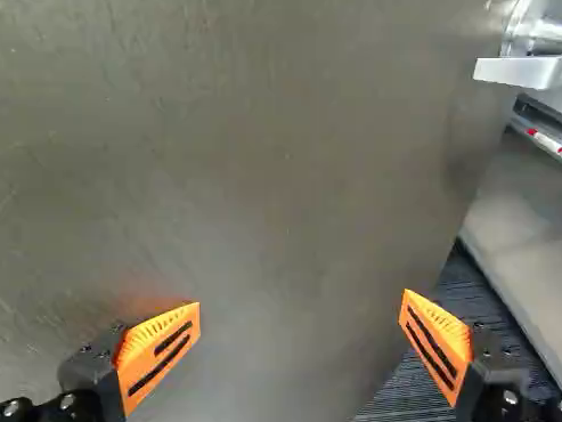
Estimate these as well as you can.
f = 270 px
For point [474, 363] versus point [513, 235], the deeper object is point [513, 235].
The distance from the camera to point [491, 199] is 1.178 m.
Seen from the camera, point [445, 301] lies further off than point [439, 346] by about 0.965 m.
The distance from the camera to point [506, 292] is 1.016 m.
The Euclidean distance from point [491, 199] to point [513, 235] measures 0.200 m.
Point [521, 412] sits 0.088 m from the camera.
The estimated distance from point [439, 346] to point [474, 363] is 0.021 m.
